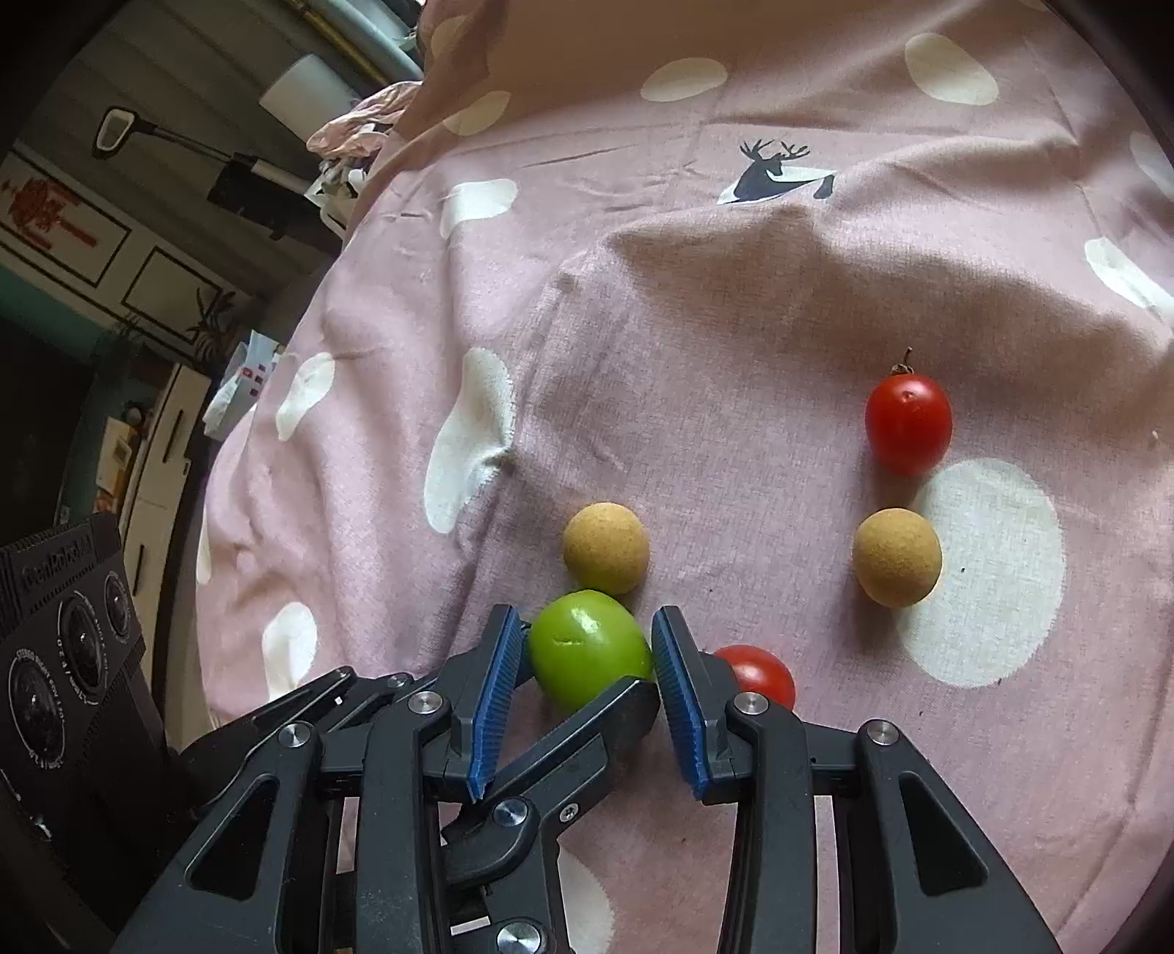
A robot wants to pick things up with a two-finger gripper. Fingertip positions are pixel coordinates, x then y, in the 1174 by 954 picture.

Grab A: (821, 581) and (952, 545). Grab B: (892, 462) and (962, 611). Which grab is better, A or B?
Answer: A

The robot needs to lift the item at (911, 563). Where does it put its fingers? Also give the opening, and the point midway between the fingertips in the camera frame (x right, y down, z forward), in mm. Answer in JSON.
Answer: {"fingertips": [[849, 489], [925, 638]], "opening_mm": 50, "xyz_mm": [86, 17, 106]}

